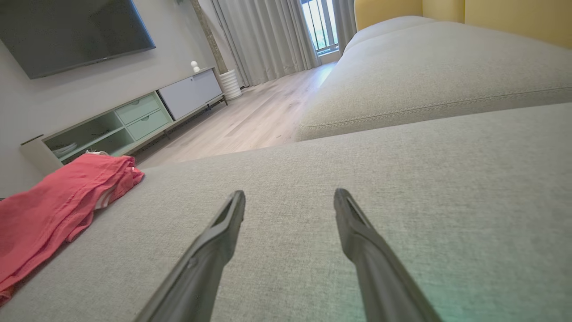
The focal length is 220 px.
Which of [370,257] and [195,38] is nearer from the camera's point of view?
[370,257]

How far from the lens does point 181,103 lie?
228.6 centimetres

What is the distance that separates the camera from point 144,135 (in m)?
1.943

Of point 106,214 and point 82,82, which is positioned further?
point 82,82

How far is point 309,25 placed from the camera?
3162 millimetres

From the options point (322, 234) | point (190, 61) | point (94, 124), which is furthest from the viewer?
point (190, 61)

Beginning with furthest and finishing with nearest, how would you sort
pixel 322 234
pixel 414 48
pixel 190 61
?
pixel 190 61, pixel 414 48, pixel 322 234

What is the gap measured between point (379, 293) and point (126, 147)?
2.245 m

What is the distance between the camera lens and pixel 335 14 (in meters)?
2.877

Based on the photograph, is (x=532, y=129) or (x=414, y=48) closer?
(x=532, y=129)

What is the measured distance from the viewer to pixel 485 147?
0.169 m

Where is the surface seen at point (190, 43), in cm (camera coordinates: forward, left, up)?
(289.1, 128.7, 181.5)

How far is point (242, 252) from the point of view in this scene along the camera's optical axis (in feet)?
0.496

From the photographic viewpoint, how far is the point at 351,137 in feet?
0.886

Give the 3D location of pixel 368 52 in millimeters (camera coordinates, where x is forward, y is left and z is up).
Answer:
(783, -293, 455)

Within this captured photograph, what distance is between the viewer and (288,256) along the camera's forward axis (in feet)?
0.447

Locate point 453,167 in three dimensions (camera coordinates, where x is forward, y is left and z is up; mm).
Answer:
(158, -122, 8)

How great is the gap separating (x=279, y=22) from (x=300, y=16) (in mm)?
318

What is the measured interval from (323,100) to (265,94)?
2.423 m

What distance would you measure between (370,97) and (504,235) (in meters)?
0.384

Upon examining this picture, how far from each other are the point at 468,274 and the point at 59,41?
262.8cm

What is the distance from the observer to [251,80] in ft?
12.276

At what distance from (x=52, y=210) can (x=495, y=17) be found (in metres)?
1.262
